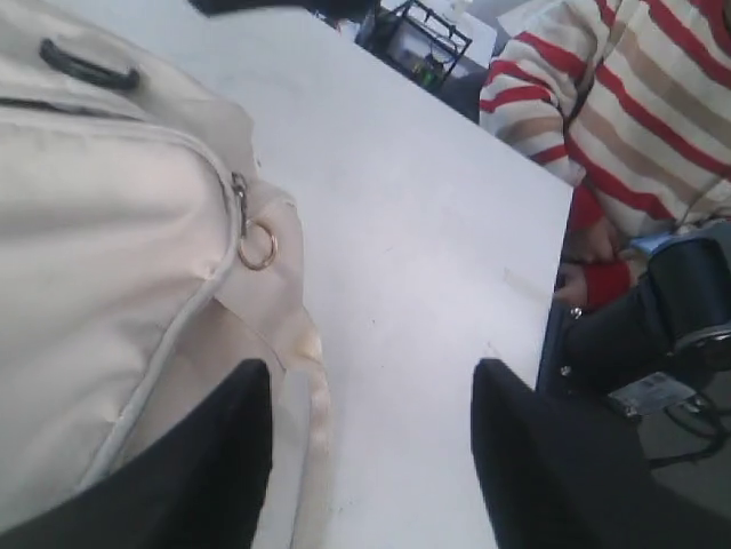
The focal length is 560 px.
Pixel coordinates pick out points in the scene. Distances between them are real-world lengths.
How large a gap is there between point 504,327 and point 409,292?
0.308 feet

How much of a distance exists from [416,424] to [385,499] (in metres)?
0.06

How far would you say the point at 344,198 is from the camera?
537 millimetres

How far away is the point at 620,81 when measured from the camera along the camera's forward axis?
27.64 inches

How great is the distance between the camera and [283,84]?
0.61 meters

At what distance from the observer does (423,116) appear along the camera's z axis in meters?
0.68

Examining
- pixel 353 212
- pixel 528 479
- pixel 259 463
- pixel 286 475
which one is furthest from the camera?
pixel 353 212

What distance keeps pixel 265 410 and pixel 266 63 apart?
22.69 inches

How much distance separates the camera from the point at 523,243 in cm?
59.4

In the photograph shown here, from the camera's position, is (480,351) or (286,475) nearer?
(286,475)

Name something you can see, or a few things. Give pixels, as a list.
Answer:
- small metal ring (257, 246)

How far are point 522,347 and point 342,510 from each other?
0.739 ft

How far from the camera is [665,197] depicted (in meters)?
0.73

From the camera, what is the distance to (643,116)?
2.283 feet

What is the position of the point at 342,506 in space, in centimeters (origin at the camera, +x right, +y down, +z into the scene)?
(-1.4, 16.1, 35.5)

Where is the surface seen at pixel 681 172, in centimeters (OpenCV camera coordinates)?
(39.5, -9.6, 70.7)

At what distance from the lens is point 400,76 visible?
0.72m

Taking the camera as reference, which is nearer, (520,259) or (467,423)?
(467,423)
